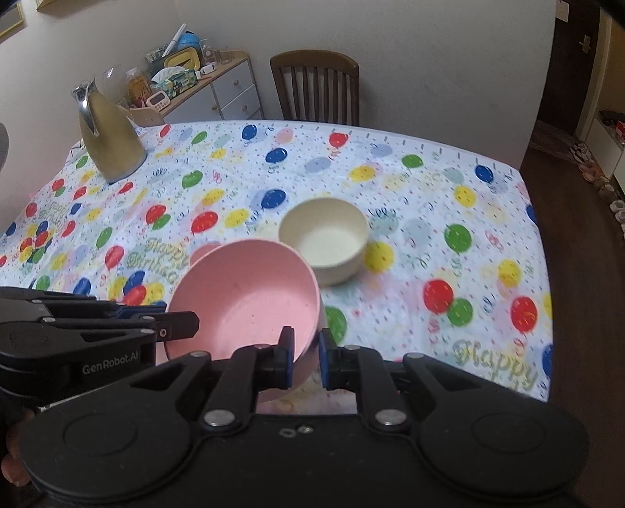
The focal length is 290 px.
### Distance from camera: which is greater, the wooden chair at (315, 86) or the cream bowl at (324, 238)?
The wooden chair is more distant.

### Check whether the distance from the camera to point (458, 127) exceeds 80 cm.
yes

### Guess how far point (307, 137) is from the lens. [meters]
0.562 m or so.

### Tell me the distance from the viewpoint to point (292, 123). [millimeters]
It's 616 mm away.

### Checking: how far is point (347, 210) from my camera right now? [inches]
Somewhere near 14.8 in.

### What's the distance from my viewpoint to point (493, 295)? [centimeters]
Maybe 32.0 cm.

